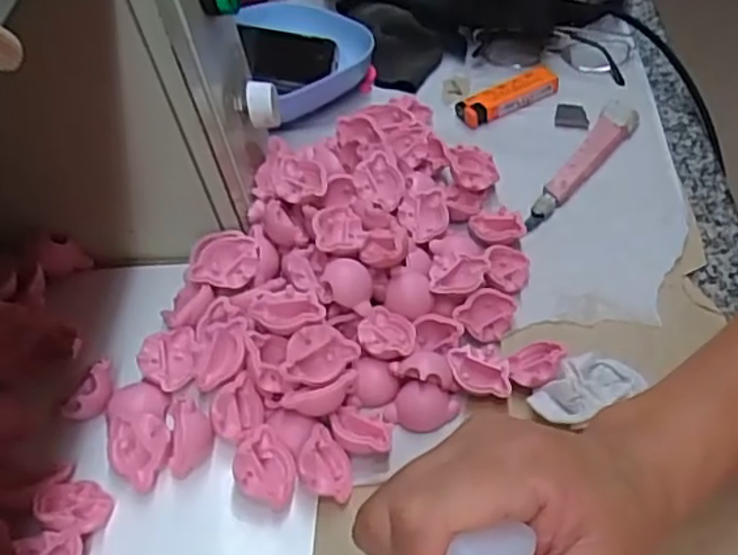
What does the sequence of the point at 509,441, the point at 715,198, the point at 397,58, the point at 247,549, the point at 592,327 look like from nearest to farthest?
the point at 509,441
the point at 247,549
the point at 592,327
the point at 715,198
the point at 397,58

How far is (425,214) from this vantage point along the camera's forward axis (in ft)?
1.434

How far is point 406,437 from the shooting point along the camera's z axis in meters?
0.373

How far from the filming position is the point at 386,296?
15.78 inches

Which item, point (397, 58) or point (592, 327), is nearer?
point (592, 327)

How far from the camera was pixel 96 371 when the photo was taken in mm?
379

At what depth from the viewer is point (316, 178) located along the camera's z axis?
429 mm

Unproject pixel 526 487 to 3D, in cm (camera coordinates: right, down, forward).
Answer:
(4.6, 6.0, 20.0)

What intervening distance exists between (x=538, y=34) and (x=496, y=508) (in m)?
0.477

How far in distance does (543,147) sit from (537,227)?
8.2 cm

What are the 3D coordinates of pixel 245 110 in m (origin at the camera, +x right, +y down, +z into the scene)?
(-0.064, -0.093, 0.451)

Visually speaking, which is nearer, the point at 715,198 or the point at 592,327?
the point at 592,327

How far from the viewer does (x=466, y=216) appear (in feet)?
1.517

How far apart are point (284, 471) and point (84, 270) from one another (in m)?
0.184

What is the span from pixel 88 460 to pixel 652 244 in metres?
0.327

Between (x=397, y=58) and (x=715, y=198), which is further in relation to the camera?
(x=397, y=58)

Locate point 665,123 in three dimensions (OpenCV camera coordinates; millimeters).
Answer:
(219, -113, 516)

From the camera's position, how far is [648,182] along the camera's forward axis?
47.6 cm

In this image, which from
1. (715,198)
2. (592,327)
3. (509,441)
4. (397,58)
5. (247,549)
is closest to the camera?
(509,441)

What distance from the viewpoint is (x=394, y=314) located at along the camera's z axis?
0.396m

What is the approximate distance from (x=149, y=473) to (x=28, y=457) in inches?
2.39

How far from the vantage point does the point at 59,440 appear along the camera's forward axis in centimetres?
37.8

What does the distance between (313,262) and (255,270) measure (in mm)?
31
